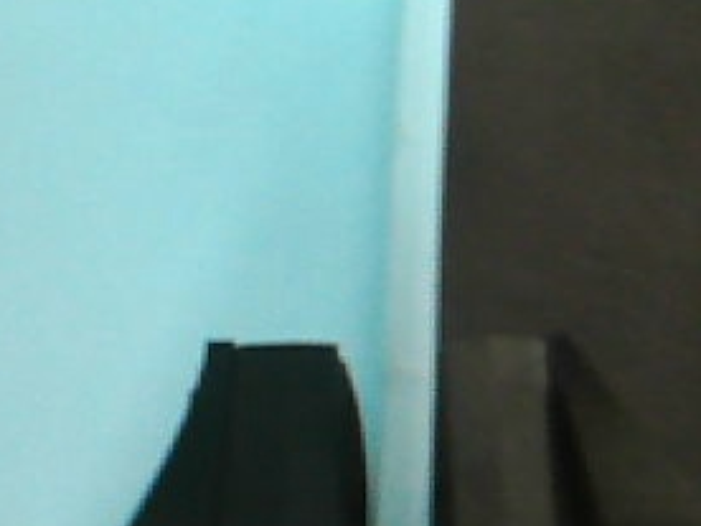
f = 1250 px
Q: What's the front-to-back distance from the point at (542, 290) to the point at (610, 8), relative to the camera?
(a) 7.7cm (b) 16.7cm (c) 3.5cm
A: b
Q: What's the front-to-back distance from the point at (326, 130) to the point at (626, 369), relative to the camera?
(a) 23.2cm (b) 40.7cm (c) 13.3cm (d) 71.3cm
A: a
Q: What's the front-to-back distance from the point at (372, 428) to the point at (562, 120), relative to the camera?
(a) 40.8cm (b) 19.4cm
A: a
